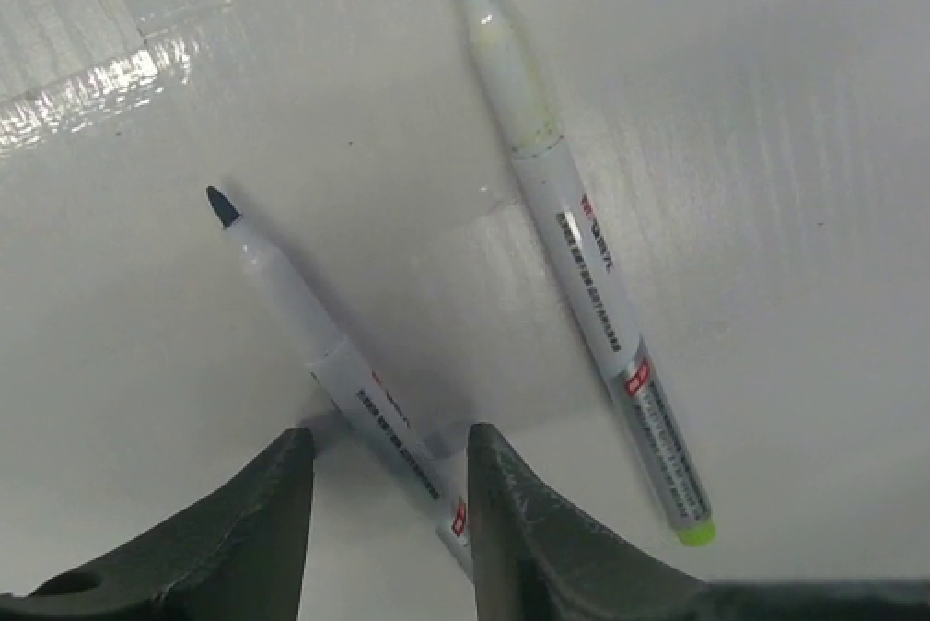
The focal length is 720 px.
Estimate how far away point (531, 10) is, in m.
0.118
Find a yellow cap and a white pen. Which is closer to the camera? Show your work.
Yellow cap: pixel (691, 537), depth ≈ 16.1 cm
White pen: pixel (557, 201), depth ≈ 12.6 cm
Depths: 12.6 < 16.1
Answer: white pen
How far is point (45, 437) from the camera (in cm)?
14.4
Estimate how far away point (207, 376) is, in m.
0.142
